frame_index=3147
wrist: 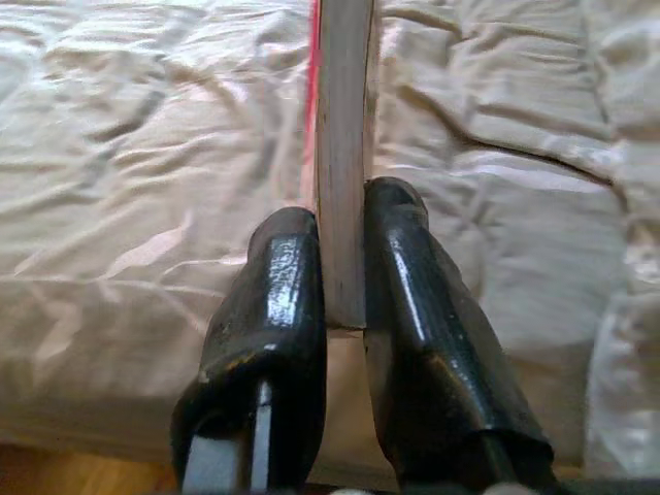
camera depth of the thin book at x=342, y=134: 3.1 inches.
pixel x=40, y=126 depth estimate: 14.4 inches.
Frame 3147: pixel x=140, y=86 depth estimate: 15.5 inches.
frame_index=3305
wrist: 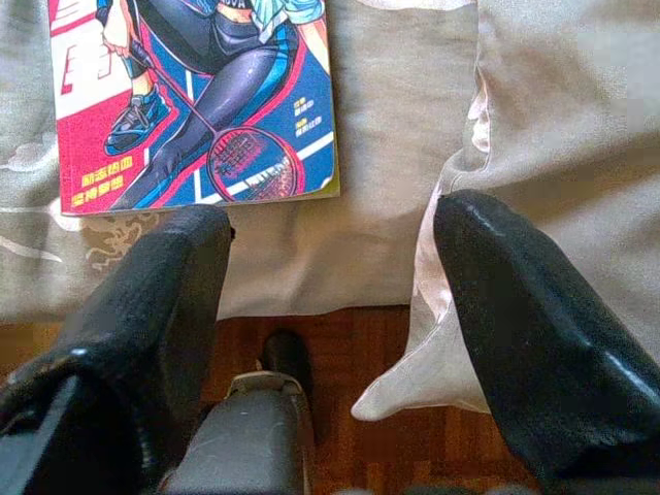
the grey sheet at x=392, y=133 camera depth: 8.9 inches.
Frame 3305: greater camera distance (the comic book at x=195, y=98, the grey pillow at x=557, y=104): The comic book.
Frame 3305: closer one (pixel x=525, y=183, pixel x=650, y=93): Pixel x=650, y=93.
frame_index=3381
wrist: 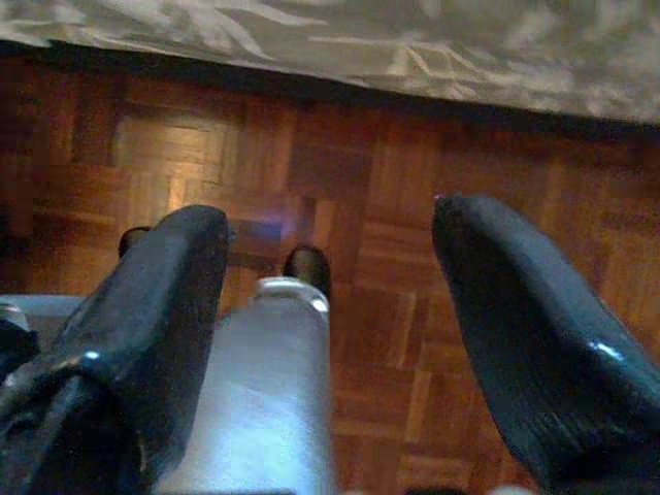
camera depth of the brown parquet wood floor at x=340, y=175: 25.4 inches.
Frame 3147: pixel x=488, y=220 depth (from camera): 10.9 inches.
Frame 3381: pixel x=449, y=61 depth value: 13.8 inches.
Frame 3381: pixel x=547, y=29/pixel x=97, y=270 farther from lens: Pixel x=97, y=270.
